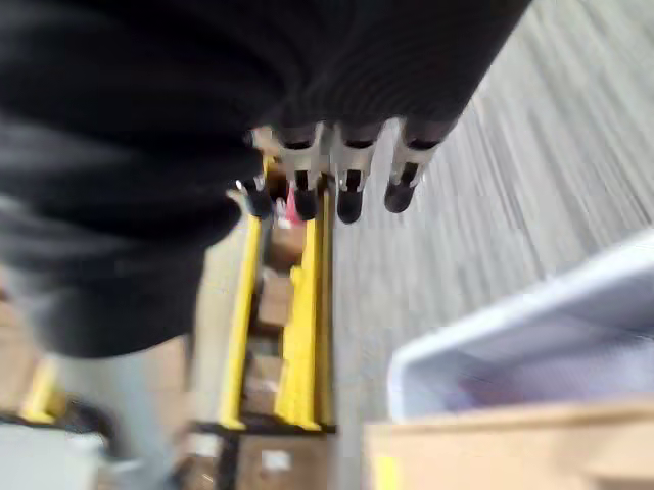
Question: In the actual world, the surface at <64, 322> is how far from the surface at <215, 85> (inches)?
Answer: ~4.3 inches.

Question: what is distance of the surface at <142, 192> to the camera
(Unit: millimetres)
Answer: ~81 millimetres.

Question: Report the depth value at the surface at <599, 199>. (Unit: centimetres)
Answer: ~66.1 centimetres.

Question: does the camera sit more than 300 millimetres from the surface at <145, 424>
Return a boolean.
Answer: False

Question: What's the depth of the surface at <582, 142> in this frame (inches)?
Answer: ~27.7 inches.

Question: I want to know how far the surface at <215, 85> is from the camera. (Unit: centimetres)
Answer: ~5.7 centimetres.

